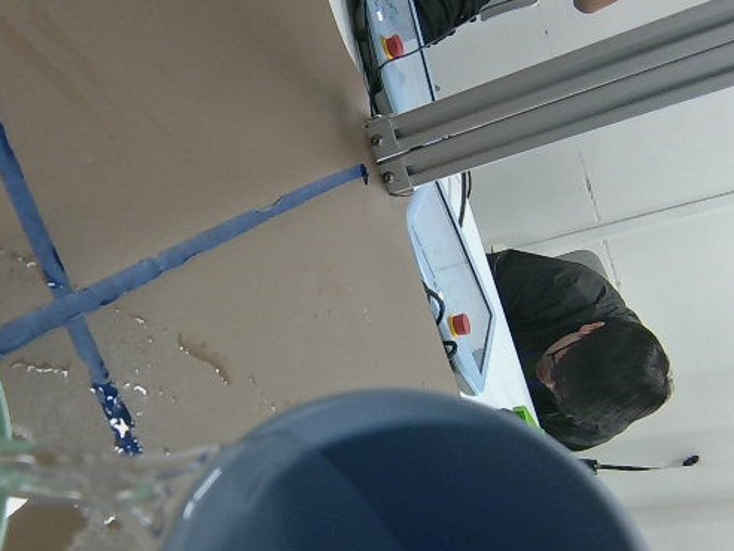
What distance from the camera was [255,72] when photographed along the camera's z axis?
445mm

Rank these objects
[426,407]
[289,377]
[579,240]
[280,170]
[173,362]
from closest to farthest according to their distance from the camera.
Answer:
[426,407]
[173,362]
[289,377]
[280,170]
[579,240]

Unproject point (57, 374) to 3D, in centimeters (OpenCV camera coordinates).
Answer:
(-11.4, 3.7, 24.7)

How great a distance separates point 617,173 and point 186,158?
221.3 centimetres

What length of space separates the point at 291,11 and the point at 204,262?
260mm

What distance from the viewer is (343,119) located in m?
0.559

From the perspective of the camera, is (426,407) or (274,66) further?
(274,66)

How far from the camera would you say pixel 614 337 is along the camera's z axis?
1.416m

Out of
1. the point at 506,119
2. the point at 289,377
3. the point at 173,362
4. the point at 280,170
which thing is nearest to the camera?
the point at 173,362

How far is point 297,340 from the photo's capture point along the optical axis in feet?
1.349

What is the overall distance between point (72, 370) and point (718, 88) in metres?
0.463

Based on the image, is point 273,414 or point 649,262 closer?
point 273,414

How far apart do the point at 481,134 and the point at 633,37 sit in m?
0.124

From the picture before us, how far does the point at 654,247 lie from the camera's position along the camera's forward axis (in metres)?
2.375

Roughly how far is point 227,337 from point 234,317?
0.047 feet

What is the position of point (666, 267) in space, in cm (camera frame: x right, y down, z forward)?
(100.3, -2.6, 238.0)

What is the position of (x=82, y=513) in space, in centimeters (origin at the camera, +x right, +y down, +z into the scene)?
(-10.3, 8.6, 24.2)

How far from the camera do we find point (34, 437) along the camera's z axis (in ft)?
0.762

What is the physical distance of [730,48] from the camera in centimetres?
48.6

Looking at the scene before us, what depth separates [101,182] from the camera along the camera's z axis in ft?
0.959

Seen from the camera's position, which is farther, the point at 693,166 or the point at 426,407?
the point at 693,166

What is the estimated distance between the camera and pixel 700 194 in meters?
2.287

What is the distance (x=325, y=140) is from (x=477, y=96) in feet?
0.418
